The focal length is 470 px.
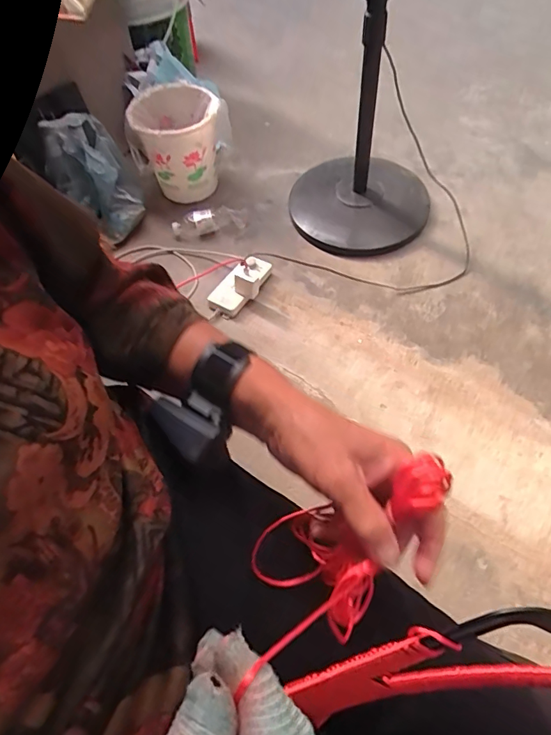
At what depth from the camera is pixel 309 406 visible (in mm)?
318

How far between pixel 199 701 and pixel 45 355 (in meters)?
0.183

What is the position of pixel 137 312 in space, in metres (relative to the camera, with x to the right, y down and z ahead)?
(-0.106, -0.042, 0.362)

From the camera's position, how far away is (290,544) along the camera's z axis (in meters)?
0.378

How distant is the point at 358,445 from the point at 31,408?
190mm

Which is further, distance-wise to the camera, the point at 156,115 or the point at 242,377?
the point at 156,115

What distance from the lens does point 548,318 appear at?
3.612ft

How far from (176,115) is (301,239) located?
504 millimetres

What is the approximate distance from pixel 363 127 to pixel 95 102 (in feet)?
2.445

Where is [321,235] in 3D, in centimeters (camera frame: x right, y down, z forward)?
(13.5, -38.4, 137.3)

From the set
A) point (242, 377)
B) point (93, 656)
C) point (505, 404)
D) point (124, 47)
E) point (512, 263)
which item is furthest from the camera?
point (124, 47)

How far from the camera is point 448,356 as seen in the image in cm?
103.3

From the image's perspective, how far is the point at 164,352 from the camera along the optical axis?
0.357 m

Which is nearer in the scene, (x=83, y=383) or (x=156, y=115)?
(x=83, y=383)

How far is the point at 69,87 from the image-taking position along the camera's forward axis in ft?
4.210

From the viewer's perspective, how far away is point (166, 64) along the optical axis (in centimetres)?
142.1

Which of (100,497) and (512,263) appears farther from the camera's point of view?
(512,263)

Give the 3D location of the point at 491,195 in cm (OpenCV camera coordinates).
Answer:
(65.5, -52.1, 142.8)

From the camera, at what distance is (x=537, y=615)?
0.240m

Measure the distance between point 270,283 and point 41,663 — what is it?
1.046 m

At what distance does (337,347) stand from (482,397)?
0.321 metres

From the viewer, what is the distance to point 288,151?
62.89 inches

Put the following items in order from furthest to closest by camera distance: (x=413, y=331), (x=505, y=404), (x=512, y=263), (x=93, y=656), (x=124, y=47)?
(x=124, y=47) > (x=512, y=263) > (x=413, y=331) > (x=505, y=404) > (x=93, y=656)
